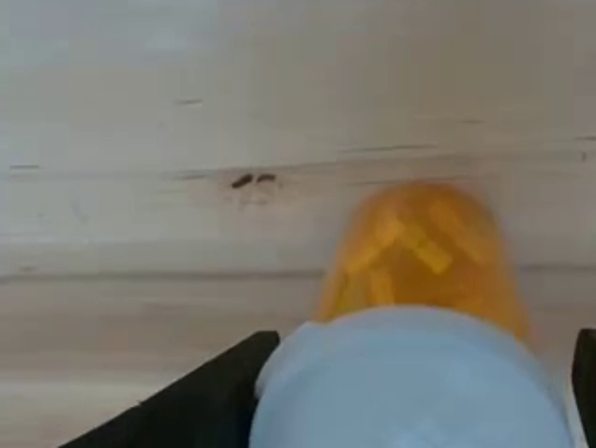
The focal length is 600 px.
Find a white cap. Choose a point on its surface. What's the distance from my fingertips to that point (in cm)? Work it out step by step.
Where the fingertips would meet: pixel (433, 358), depth: about 10.9 cm
White cap: pixel (413, 443), depth: about 8.1 cm
Forward = object depth - fingertip depth = 8.1 - 10.9 = -2.8 cm
Right of the fingertips: about -0.5 cm
Down from the fingertips: about 0.7 cm
Straight-line distance = sqrt(forward^2 + right^2 + down^2) = sqrt((-2.8)^2 + (-0.5)^2 + 0.7^2) = 2.9 cm
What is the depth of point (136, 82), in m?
0.130
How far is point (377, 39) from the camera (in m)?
0.121
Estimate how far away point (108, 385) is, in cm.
17.0
